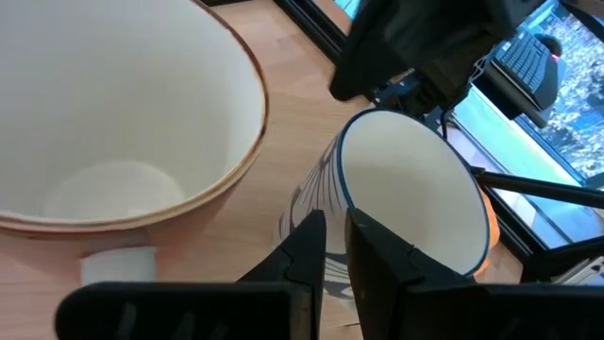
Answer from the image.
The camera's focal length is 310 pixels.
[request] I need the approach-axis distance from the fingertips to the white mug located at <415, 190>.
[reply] 5.5 cm
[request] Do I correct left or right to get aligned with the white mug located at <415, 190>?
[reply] Right
